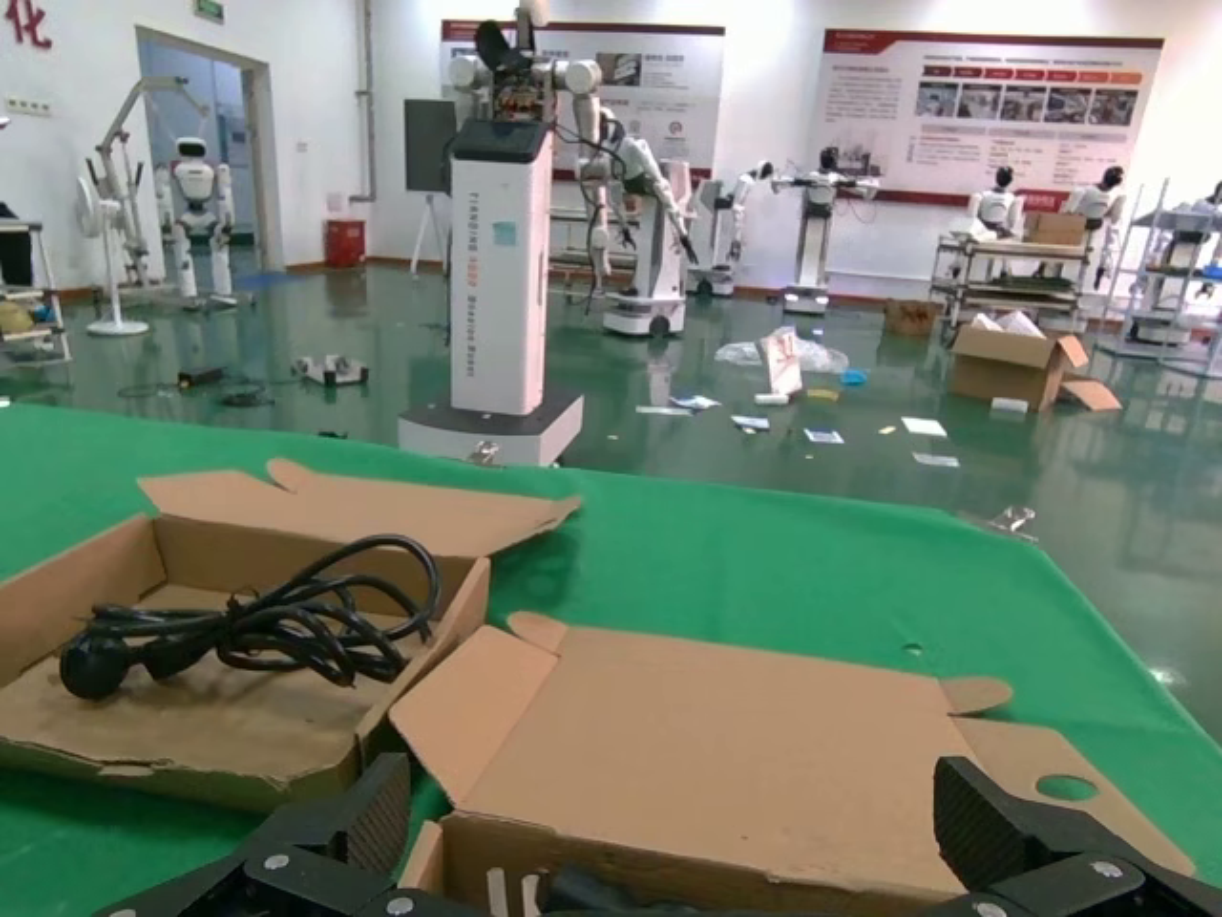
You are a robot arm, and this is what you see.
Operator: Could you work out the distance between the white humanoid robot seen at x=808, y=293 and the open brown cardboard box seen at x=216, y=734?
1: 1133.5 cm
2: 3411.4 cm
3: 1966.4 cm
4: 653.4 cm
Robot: 4
